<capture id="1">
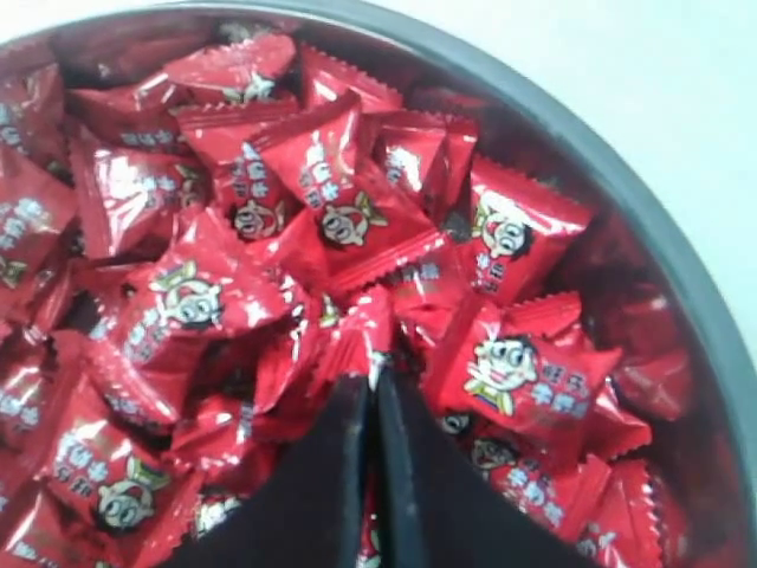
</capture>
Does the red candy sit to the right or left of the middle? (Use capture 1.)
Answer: left
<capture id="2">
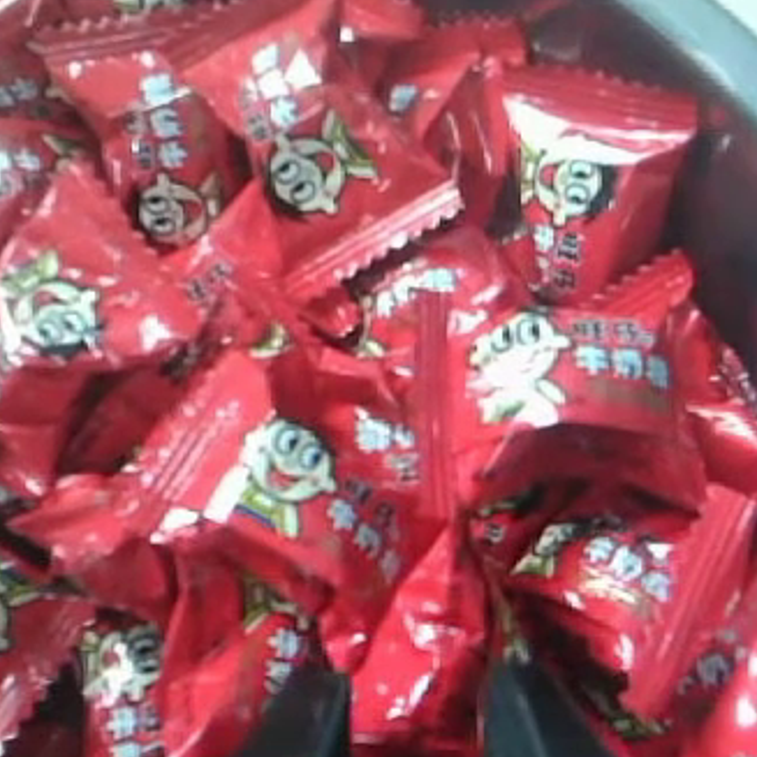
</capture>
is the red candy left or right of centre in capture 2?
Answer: right
